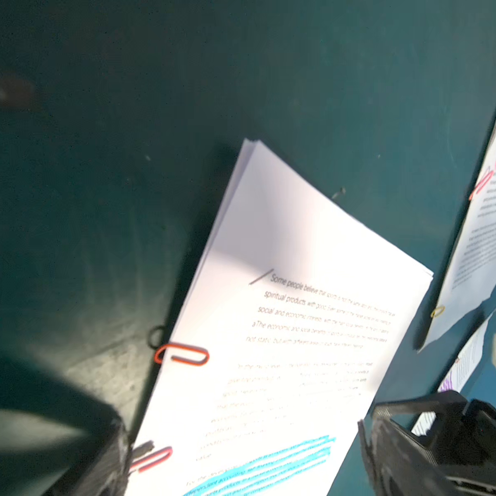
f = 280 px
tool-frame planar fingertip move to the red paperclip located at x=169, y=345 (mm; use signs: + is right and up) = -26, 25
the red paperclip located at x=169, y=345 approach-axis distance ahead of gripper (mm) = 10
